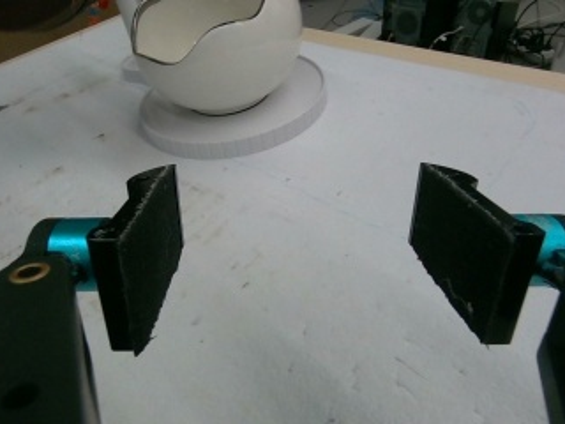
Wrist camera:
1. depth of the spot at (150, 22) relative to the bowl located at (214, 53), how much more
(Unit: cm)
6.6
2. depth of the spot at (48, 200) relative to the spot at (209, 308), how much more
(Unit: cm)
8.2
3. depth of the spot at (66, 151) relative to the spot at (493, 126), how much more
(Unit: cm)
4.5
